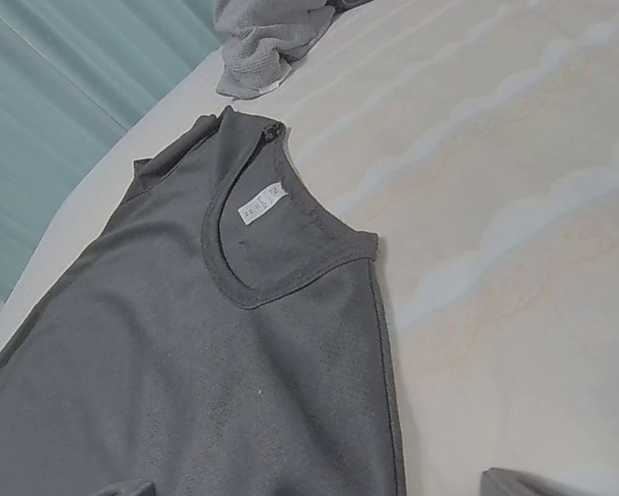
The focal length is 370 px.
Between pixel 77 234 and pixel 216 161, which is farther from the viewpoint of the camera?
pixel 77 234

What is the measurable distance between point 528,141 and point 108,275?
0.357 m

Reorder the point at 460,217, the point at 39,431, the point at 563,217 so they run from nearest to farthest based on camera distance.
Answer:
the point at 563,217
the point at 460,217
the point at 39,431

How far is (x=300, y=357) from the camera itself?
0.134 m

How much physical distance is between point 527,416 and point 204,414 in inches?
4.95

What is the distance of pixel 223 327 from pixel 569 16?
262mm

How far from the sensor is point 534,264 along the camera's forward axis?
105mm

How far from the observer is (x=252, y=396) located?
0.137 metres

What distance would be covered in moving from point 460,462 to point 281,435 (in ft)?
0.200

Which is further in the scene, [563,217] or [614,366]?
[563,217]

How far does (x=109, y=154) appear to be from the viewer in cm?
120.9

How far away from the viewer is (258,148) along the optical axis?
0.291m

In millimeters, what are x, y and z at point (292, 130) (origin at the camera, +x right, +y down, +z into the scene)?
(-13, -91, 283)

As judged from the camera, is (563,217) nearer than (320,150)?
Yes

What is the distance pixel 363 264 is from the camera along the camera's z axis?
0.469 feet

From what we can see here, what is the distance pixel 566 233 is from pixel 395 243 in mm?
64

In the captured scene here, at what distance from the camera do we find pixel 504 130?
0.492 ft

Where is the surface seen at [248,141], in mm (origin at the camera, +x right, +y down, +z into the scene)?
(-50, -89, 305)

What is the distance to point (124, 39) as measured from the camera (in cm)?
137.2

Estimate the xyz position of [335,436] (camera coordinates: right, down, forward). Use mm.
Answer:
(8, 57, 104)

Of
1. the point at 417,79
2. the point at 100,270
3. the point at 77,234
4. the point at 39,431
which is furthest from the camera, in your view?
the point at 77,234

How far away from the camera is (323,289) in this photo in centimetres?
14.9

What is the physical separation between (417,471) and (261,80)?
388 millimetres
